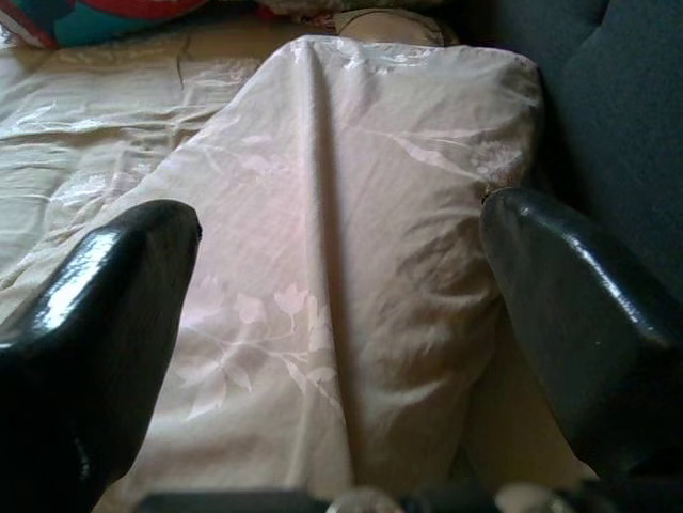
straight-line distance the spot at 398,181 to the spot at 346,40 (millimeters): 288
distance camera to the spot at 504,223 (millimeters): 90
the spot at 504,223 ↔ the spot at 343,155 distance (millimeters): 319
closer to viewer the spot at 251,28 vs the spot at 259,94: spot at 259,94
